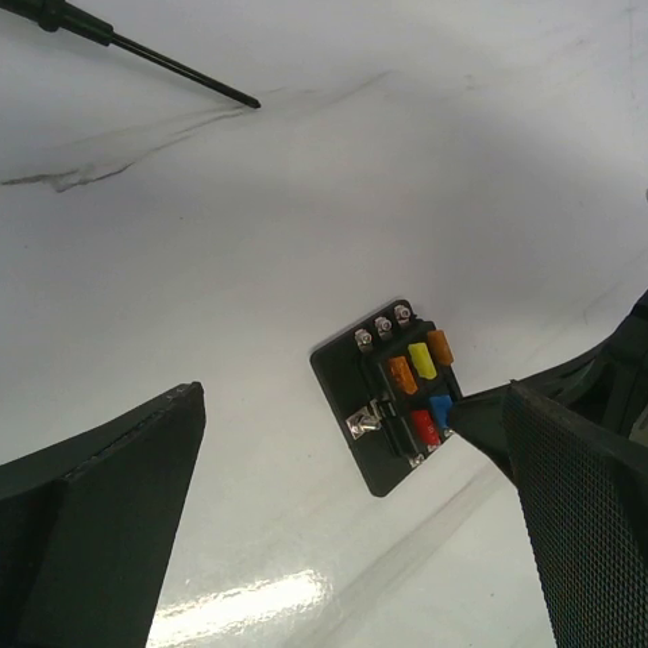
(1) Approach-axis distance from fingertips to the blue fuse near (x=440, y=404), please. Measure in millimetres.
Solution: 61 mm forward.
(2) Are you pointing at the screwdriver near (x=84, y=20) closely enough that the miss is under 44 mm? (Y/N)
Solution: N
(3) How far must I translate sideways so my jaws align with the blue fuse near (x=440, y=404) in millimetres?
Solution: Close to 52 mm to the right.
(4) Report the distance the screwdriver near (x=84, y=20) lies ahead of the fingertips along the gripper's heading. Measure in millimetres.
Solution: Close to 134 mm.
